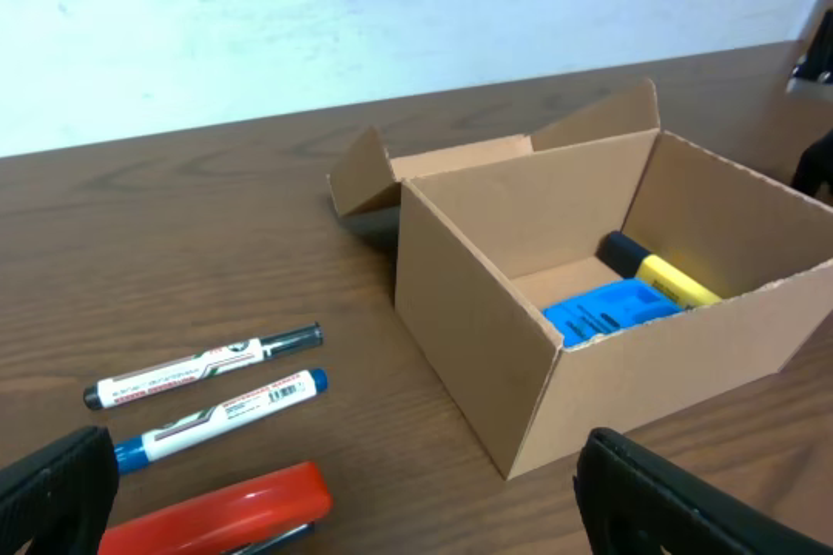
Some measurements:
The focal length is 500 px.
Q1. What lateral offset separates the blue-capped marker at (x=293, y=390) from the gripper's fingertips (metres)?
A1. From here, 0.026 m to the left.

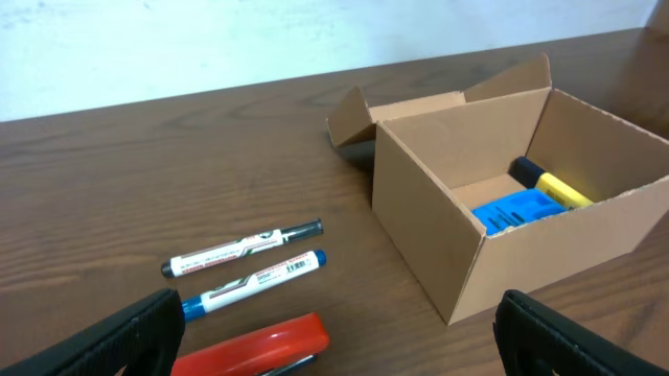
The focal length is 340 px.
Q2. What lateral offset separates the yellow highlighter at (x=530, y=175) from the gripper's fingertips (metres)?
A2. From here, 0.202 m to the right.

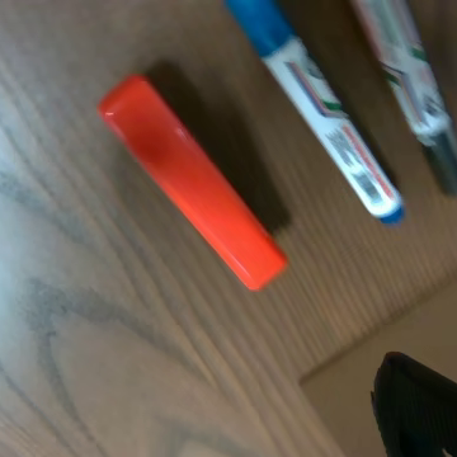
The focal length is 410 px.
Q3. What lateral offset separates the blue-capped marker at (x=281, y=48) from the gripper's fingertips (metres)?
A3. From here, 0.041 m to the right.

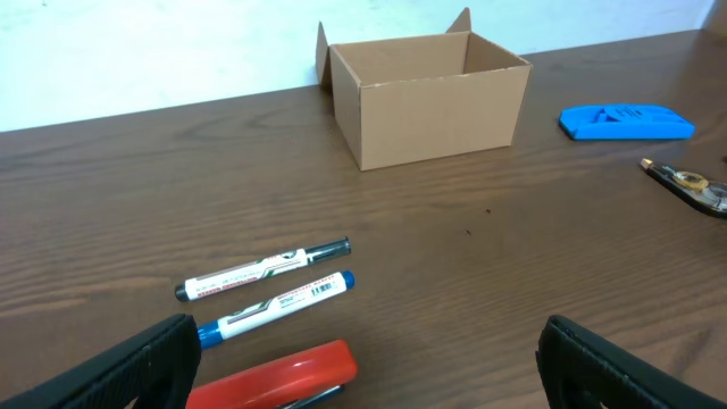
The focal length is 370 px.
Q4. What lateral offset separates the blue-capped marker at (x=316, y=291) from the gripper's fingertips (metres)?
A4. From here, 0.036 m to the left.

